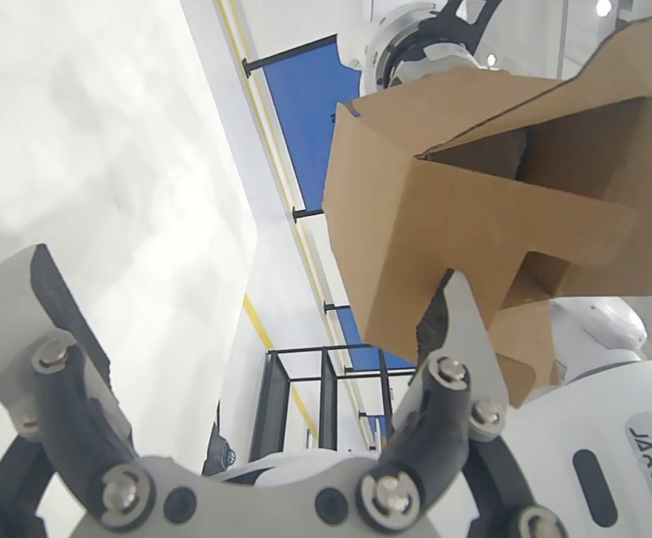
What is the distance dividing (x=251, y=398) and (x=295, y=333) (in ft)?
3.69

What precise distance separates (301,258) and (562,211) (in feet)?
11.90

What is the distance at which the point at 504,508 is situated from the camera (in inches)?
2.94

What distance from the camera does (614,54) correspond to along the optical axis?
0.355 ft

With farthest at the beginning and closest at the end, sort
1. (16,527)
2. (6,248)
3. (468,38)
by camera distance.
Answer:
(468,38), (6,248), (16,527)

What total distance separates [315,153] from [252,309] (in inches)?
68.30

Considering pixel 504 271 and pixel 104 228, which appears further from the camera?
pixel 104 228

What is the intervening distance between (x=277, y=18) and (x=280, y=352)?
8.021ft

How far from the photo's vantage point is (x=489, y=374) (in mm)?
97

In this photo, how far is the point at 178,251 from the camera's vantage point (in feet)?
1.34

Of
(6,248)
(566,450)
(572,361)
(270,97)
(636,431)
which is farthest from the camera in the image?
(270,97)

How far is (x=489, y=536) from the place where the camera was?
0.241 feet

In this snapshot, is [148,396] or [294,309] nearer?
[148,396]

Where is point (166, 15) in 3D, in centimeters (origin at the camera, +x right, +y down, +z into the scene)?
(-21.0, -34.2, 42.8)

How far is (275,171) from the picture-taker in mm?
3255

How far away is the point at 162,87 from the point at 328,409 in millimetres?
1979

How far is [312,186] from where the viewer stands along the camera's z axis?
3.54 metres

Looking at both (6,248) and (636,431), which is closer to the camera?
(6,248)

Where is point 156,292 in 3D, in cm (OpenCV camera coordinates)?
(-17.9, 2.6, 35.5)

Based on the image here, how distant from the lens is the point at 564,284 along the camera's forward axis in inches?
5.99

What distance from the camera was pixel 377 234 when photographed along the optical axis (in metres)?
0.14

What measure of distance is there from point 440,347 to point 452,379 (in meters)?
0.01

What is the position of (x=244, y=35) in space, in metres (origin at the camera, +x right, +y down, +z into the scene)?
(-0.615, -1.819, 2.596)
